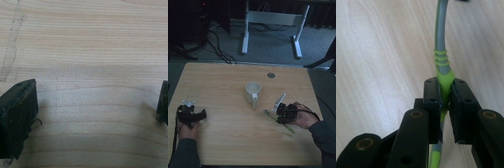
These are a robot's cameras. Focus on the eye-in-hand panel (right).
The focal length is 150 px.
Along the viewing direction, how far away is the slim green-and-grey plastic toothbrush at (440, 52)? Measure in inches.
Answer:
3.6 in
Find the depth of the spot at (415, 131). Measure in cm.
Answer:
6.1 cm
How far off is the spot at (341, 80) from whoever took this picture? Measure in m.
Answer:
0.163 m
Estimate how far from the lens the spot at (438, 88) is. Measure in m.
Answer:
0.093 m
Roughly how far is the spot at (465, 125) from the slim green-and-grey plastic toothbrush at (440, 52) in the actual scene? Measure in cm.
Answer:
4.4 cm
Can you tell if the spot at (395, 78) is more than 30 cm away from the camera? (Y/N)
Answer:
N
